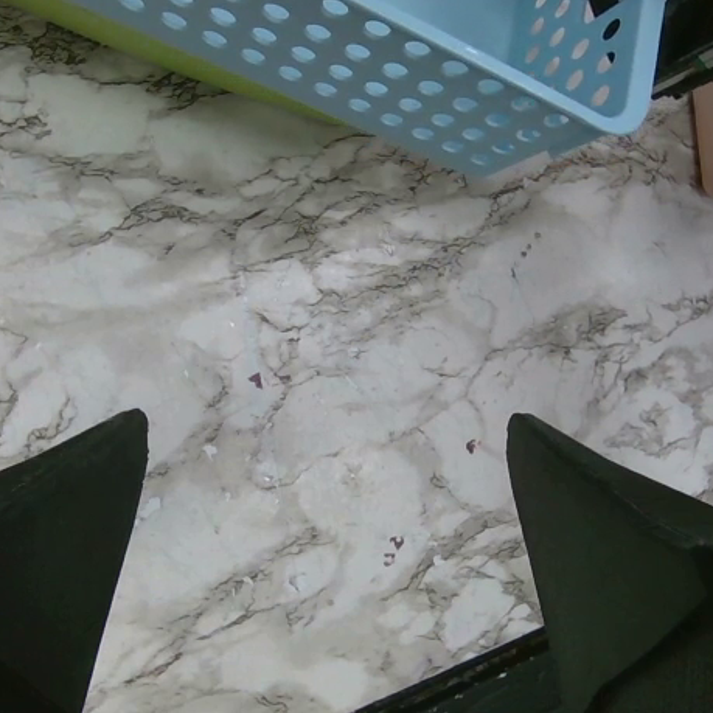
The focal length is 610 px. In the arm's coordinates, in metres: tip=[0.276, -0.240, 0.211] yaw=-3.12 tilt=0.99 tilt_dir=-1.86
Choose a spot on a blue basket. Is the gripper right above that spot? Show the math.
Blue basket: pixel (480, 69)
Spot straight below the gripper: (185, 401)
Offset right in the image ≈ 0.067 m
Offset up in the image ≈ 0.116 m
Image right, in the arm's axes = (cos(yaw), sin(yaw)) = (cos(-3.12), sin(-3.12)) = (-1.000, -0.022)
Image up, in the arm's axes = (-sin(yaw), cos(yaw)) = (0.022, -1.000)
Move = offset right × image right + offset up × image up = 0.067 × (-1.000, -0.022) + 0.116 × (0.022, -1.000) = (-0.064, -0.117) m
New position = tip + move = (0.276, -0.240) + (-0.064, -0.117) = (0.212, -0.357) m
Length of the move = √((-0.064)² + (-0.117)²) = 0.133 m
Lined up (within 0.02 m)? 0.133 ≥ 0.02, so no
